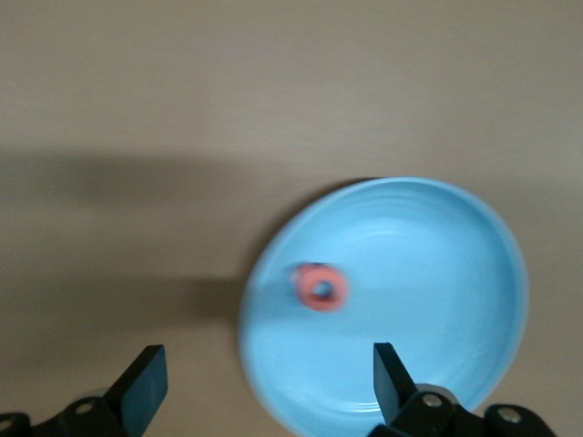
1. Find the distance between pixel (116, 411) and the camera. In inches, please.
4 inches
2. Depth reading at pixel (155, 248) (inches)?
9 inches
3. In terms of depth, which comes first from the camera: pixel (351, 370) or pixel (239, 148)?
Pixel (239, 148)
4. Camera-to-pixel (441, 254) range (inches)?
10 inches
